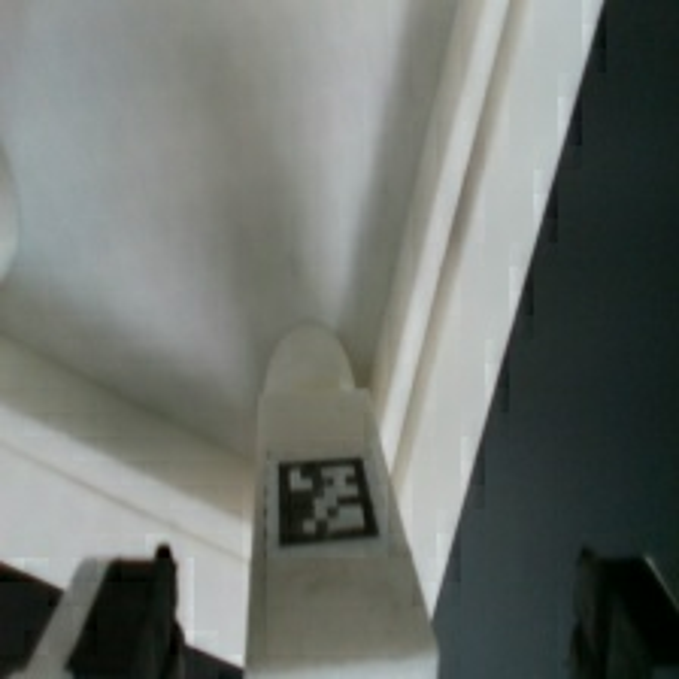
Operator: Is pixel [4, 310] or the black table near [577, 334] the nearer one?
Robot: pixel [4, 310]
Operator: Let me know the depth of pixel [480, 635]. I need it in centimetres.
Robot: about 19.4 cm
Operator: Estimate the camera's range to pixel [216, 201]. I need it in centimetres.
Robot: about 15.2 cm
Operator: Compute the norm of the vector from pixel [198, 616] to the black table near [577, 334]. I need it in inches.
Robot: about 5.6 in
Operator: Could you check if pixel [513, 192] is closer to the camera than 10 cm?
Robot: no
